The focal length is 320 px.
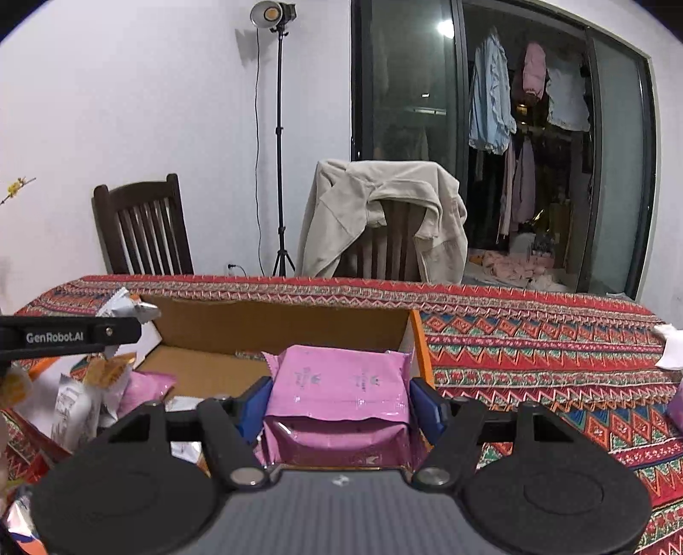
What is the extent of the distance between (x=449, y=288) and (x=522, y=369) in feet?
0.757

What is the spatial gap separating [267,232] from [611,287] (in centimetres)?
253.7

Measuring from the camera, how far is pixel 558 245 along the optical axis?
9.896 ft

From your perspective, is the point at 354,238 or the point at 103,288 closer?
the point at 103,288

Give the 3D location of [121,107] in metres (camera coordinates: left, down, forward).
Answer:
(0.672, -0.612, 0.639)

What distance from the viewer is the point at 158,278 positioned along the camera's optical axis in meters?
0.581

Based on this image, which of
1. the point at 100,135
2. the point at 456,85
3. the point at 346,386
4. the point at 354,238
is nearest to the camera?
the point at 346,386

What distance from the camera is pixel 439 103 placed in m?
1.558

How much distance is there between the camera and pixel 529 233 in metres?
3.042

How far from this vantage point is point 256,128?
1.477 meters

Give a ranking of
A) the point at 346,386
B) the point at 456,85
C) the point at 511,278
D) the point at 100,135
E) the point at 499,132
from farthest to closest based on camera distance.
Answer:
1. the point at 511,278
2. the point at 499,132
3. the point at 456,85
4. the point at 100,135
5. the point at 346,386

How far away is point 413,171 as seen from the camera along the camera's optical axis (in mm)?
957

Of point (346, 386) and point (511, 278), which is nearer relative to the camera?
point (346, 386)

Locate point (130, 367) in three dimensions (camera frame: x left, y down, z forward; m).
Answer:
(0.191, 0.053, 0.237)

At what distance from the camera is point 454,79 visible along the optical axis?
55.81 inches

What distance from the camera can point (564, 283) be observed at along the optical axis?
2467 mm

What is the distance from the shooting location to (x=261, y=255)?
1.757 metres

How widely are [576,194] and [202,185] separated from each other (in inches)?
143.08

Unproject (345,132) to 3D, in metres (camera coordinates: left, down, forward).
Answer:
(-0.017, -0.977, 1.576)

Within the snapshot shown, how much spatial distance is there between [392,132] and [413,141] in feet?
0.448

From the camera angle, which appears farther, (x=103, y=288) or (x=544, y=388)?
(x=103, y=288)

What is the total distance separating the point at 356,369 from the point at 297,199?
1664mm

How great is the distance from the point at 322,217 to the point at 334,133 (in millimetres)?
860
